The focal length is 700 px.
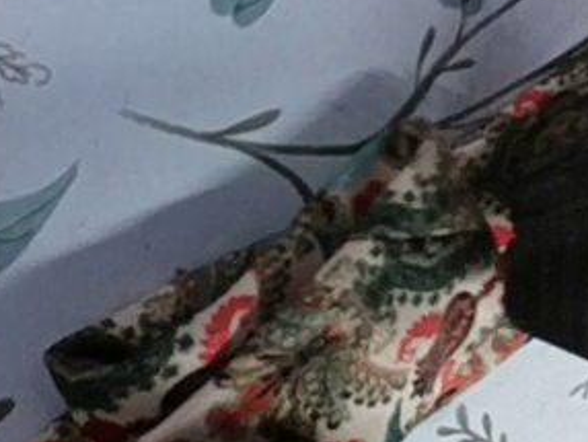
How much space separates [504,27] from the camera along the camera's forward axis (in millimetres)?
130

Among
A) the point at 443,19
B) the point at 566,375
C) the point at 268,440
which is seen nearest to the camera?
the point at 268,440

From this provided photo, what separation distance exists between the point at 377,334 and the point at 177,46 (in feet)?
0.165

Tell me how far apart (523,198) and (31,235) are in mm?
73

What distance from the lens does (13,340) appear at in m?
0.094

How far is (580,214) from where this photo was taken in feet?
0.306

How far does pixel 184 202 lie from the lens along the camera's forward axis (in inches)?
4.08

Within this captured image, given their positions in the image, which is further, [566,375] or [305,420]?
[566,375]

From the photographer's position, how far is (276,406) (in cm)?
9.3

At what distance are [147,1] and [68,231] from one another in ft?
0.114

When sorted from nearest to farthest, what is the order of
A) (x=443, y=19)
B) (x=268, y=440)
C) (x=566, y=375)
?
1. (x=268, y=440)
2. (x=443, y=19)
3. (x=566, y=375)

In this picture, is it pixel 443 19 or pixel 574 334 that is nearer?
pixel 574 334

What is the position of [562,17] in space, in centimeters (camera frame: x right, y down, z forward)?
(5.8, -4.3, 13.9)

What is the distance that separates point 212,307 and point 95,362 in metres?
0.019

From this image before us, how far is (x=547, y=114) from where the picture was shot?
0.130 metres

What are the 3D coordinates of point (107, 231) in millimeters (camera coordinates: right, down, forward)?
(-27, 2, 98)

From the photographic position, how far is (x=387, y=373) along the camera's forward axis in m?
0.100

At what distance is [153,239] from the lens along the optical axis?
0.335ft

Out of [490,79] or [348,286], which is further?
[490,79]

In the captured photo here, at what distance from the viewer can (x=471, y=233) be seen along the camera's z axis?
10.7 centimetres

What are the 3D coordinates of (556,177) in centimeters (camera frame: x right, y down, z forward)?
(4.0, -0.6, 10.2)

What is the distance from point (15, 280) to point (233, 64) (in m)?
0.045
